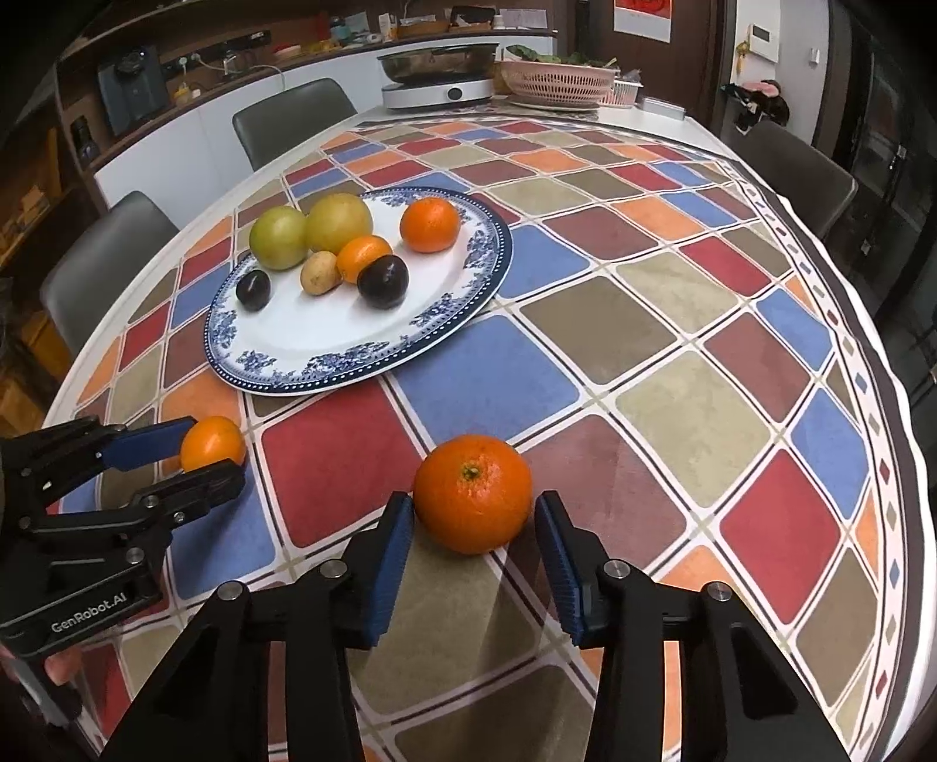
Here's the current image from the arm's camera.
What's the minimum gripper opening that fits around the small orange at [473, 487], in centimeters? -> About 3.9 cm.
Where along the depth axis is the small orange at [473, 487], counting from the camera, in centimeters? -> About 10.9 cm.
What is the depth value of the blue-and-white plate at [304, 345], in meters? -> About 0.187 m.
